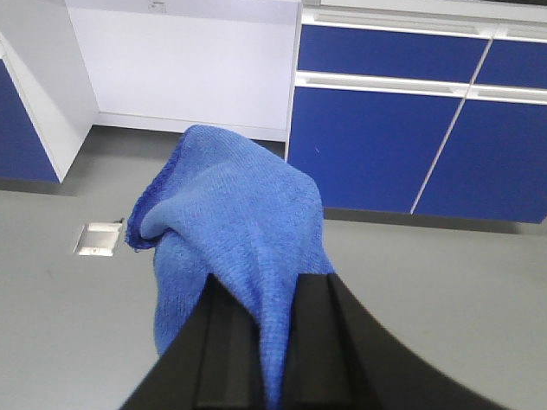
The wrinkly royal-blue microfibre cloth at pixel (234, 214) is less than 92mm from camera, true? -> No
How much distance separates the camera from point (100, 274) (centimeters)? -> 123.1cm, roughly.
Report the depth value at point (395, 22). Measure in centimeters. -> Roughly 88.8cm from the viewpoint.
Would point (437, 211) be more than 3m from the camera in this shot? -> No
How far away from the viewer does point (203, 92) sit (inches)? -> It's roughly 58.1in from the lens.
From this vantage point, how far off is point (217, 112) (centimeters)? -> Roughly 153.8cm.
